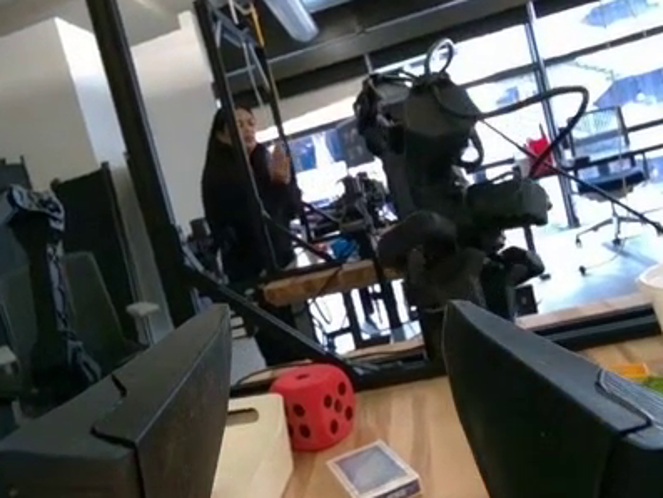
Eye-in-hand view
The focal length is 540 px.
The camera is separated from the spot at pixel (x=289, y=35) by 15.8 ft.
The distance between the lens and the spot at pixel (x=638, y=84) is 14.8 ft.
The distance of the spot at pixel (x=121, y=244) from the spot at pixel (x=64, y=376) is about 12.0 ft.
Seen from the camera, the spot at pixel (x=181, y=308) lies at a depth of 2.6 ft.
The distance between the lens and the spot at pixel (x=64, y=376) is 2.6 ft.
